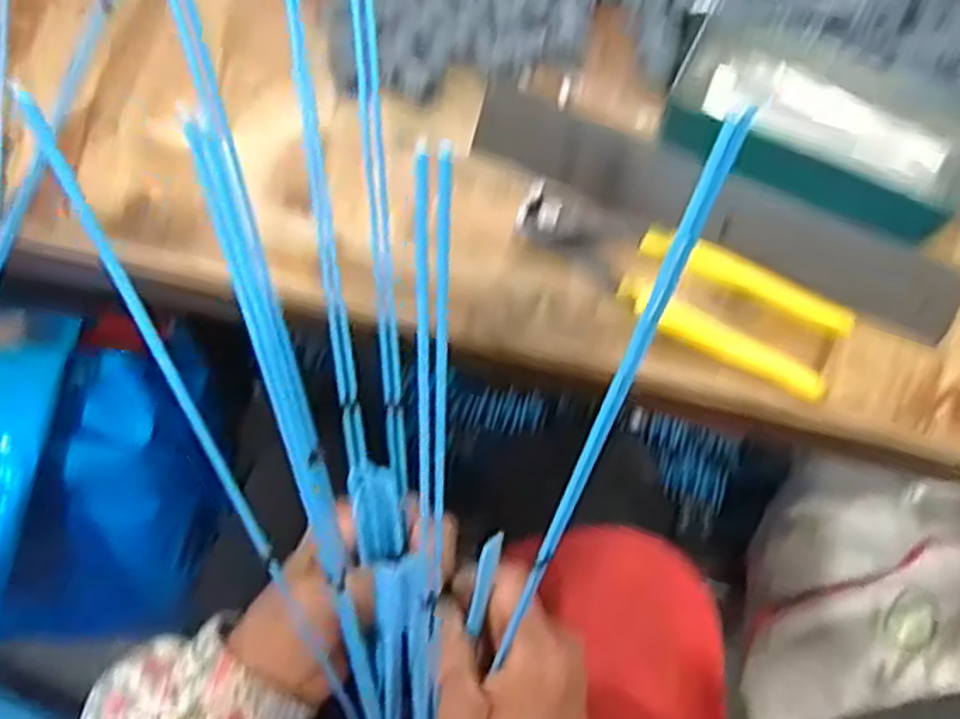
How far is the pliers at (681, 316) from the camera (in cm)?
39.5
